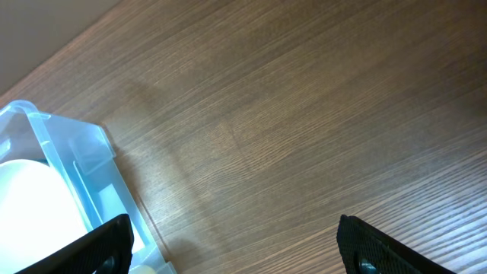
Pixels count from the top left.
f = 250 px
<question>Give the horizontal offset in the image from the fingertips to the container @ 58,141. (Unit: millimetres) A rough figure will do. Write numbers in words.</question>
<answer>Left: two hundred forty-four millimetres</answer>
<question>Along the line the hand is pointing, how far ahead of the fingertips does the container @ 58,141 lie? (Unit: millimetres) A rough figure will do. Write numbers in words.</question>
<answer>Two hundred eighteen millimetres</answer>
